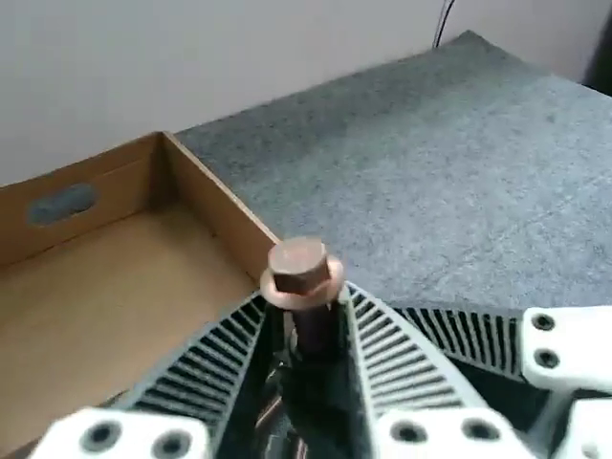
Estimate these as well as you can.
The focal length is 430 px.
> Compare the depth of pixel column 427, row 67 and the bolt seen at column 300, row 268; which is closer to the camera?
the bolt seen at column 300, row 268
> How far from pixel column 427, row 67 is pixel column 519, row 284 (inches)?
approx. 12.6 inches
> Give me the range from the camera to pixel column 411, row 362. (Unit: inches)
approx. 3.5 inches
> i need the depth for the box seen at column 215, row 206
(Unit: inches)
approx. 12.3 inches
> What's the camera's distance to pixel column 30, row 43 (inches)?
approx. 13.5 inches
> what depth is pixel column 304, row 262 at
(Unit: inches)
approx. 4.1 inches
> What is the depth value of pixel column 594, row 26 (inches)?
approx. 33.2 inches
> Estimate how far from the lens pixel column 519, row 284 is. (Unit: inches)
approx. 12.6 inches
